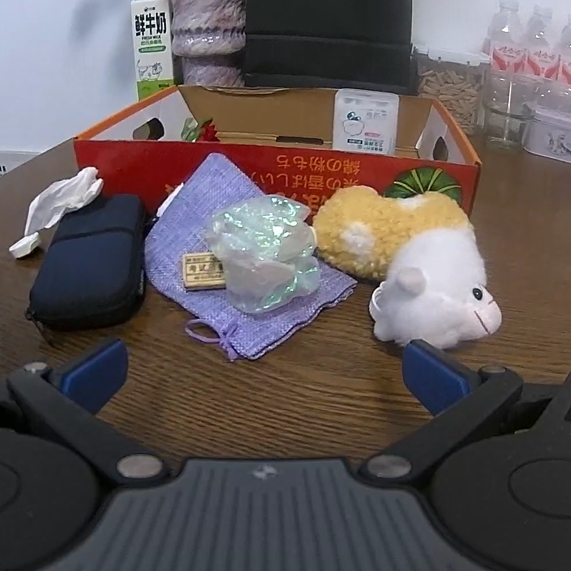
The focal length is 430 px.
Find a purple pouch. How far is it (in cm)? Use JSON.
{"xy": [216, 186], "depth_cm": 29.9}
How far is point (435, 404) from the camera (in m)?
0.104
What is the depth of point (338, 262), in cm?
26.5
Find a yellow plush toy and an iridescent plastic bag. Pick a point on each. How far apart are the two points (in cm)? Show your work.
Yellow plush toy: at (362, 227), depth ≈ 25.5 cm
Iridescent plastic bag: at (264, 243), depth ≈ 22.2 cm
Gap in the image plane ≈ 6.0 cm
Depth gap = 25.5 - 22.2 = 3.3 cm
Total distance = sqrt(gap in the image plane^2 + depth gap^2) = sqrt(6.0^2 + 3.3^2) = 6.8 cm
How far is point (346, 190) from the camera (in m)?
0.280
